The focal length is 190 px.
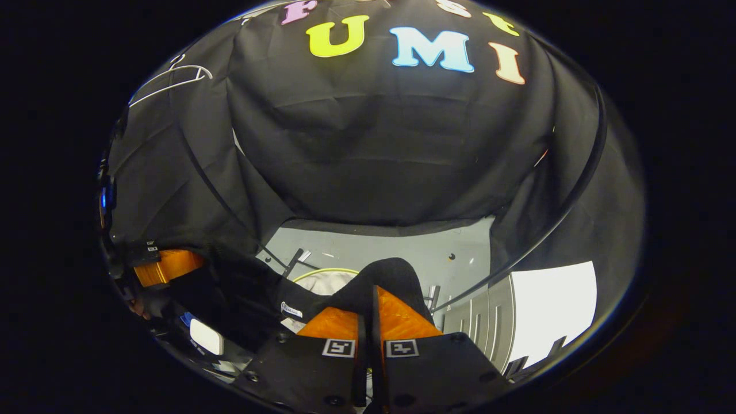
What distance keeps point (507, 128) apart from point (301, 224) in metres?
1.345

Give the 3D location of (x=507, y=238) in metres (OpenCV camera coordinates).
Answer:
(0.833, 0.187, 0.877)

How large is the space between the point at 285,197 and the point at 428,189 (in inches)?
32.71

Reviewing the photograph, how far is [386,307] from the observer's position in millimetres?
107

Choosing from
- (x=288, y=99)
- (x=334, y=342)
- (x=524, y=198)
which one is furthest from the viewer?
(x=524, y=198)

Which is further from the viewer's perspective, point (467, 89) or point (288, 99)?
point (288, 99)

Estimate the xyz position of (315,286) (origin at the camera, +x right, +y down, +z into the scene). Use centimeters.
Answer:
(-15.8, 24.6, 47.7)

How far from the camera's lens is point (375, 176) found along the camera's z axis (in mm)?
861

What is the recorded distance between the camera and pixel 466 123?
0.612 metres

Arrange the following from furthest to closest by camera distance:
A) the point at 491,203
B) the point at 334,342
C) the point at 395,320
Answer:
the point at 491,203
the point at 395,320
the point at 334,342

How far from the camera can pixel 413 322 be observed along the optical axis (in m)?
0.087

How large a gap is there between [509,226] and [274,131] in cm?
141.8

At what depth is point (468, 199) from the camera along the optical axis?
93.8 cm

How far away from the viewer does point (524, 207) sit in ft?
2.503

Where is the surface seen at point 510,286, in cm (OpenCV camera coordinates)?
(33.0, 19.9, 30.1)

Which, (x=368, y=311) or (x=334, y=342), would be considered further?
(x=368, y=311)

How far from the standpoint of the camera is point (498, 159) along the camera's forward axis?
2.324 feet

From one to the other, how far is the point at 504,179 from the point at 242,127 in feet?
4.657

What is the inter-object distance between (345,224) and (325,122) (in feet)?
2.339

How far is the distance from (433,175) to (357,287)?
80.5 cm

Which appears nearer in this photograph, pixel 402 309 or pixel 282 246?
pixel 402 309

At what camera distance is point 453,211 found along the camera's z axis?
103.4 centimetres

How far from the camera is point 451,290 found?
31.23 inches
